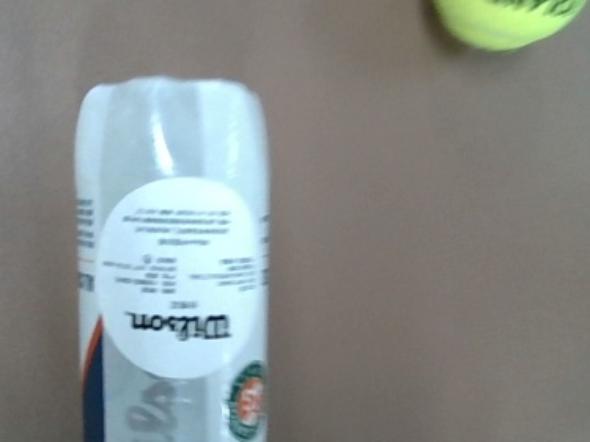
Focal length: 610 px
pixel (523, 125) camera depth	34.1 centimetres
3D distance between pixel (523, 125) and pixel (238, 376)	21.6 centimetres
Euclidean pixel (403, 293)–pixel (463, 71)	11.8 centimetres
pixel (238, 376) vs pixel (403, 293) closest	pixel (238, 376)
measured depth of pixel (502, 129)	33.7 centimetres
